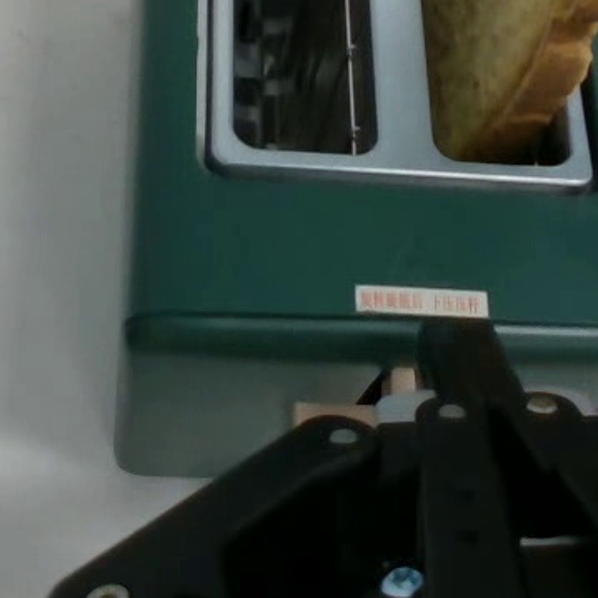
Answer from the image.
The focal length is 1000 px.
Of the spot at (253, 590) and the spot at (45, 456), the spot at (253, 590) is higher.
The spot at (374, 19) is 17.0 cm above the table.
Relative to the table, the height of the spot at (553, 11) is 19.2 cm.
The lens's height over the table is 38.1 cm.
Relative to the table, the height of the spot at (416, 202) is 17.2 cm.
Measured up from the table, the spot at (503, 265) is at 17.2 cm.
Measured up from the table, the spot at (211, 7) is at 16.7 cm.
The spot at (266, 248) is 17.2 cm above the table.
